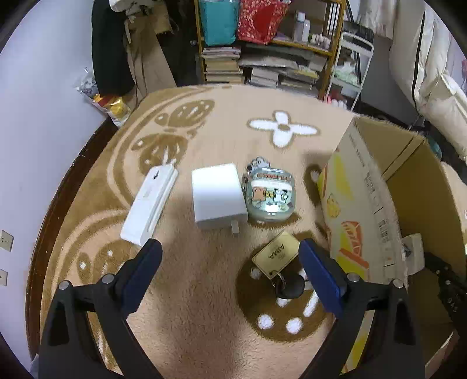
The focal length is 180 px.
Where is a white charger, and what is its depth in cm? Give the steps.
Pixel: (217, 200)
Endpoints: (213, 166), (222, 227)
Span in pixels = sqrt((222 - 213)^2 + (227 - 166)^2) = 62 px
Real span ≈ 6.8 cm
Distance from the camera = focal length * real span / span in pixels = 180 * 6.8 / 62 = 19.7 cm
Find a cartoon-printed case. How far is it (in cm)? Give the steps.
Pixel: (270, 196)
Endpoints: (243, 190), (294, 187)
Span in pixels = sqrt((294 - 243)^2 + (190 - 187)^2) = 51 px
Real span ≈ 5.6 cm
Distance from the camera = focal length * real span / span in pixels = 180 * 5.6 / 51 = 19.8 cm
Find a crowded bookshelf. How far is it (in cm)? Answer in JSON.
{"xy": [263, 58], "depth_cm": 77.2}
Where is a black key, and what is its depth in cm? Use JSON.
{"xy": [289, 287], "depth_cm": 14.6}
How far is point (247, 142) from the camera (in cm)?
25.5
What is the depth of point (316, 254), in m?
0.085
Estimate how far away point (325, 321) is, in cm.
13.5
